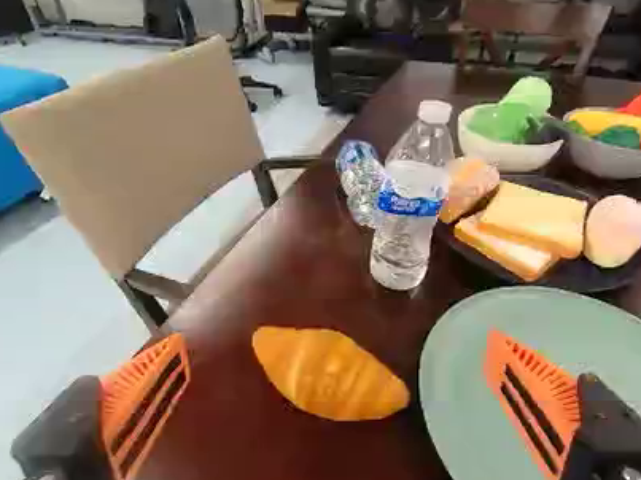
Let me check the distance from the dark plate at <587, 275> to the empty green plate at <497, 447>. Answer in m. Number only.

0.250

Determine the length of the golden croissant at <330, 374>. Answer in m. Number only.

0.132

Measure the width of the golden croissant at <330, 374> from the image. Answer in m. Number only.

0.070

